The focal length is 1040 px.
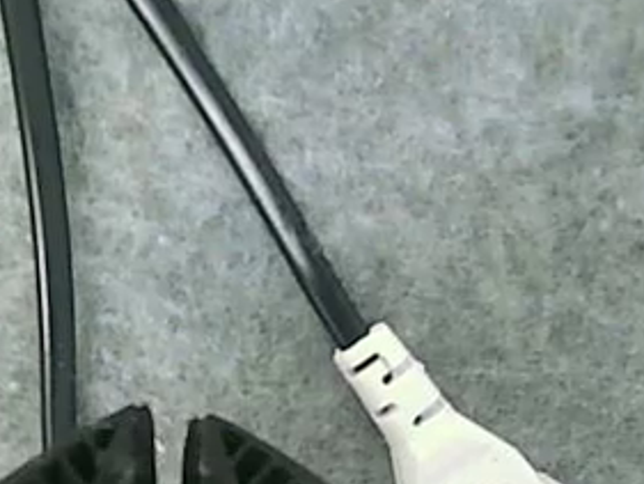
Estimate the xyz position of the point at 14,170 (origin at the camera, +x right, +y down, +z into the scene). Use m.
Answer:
(-0.044, -0.010, 0.147)

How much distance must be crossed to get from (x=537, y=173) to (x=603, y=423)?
4.1 centimetres

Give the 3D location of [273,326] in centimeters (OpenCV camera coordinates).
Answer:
(-0.7, 1.3, 15.6)

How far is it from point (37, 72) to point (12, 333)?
3.8cm

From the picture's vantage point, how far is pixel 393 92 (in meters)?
0.16

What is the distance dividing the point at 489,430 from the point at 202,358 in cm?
4.6

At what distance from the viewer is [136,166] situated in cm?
15.0

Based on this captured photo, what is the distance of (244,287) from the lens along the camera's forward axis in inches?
6.10

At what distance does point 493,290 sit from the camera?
16.3cm

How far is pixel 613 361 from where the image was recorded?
0.17 metres

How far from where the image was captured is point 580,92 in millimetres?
163

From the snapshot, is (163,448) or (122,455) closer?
(122,455)

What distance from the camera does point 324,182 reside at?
0.512 feet

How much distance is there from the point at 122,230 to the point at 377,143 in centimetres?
4.0

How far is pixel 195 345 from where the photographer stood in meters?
0.15

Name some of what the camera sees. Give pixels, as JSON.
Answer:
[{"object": "black cable", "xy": [40, 186]}]

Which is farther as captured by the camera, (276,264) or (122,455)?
(276,264)
